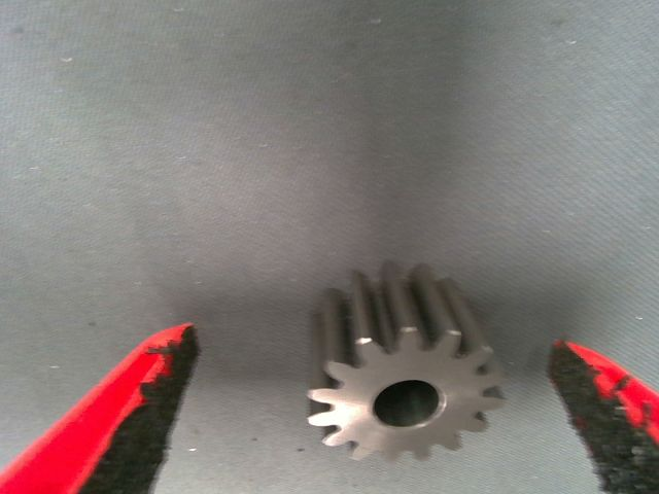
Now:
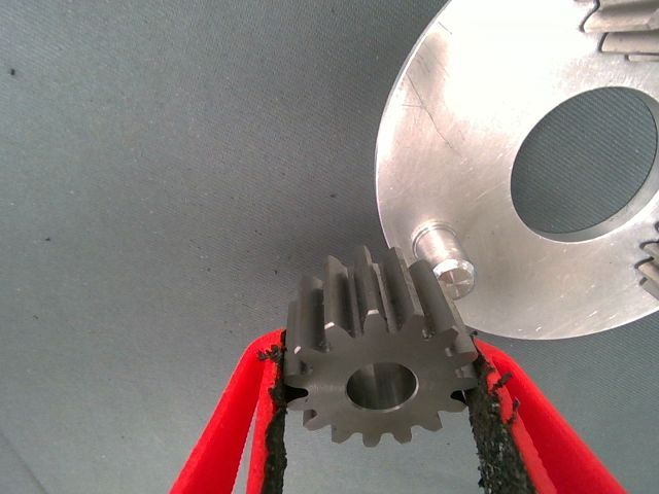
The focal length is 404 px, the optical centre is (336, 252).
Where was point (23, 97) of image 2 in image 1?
out of view
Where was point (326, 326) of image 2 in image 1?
on the gripper
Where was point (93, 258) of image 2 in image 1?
out of view
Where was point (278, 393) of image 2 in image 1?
on the gripper
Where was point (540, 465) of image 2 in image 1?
out of view
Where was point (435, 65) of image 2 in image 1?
out of view
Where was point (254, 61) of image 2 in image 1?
out of view
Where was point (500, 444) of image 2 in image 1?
on the gripper
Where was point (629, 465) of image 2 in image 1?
out of view
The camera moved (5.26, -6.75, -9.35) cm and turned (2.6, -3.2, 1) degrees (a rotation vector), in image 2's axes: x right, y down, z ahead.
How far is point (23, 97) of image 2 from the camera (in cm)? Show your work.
In image 1: out of view, so can't triangulate
Estimated depth ≈ 12.5 cm
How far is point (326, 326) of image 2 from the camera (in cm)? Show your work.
In image 1: it moves with the camera, so can't triangulate
Estimated depth ≈ 7.7 cm
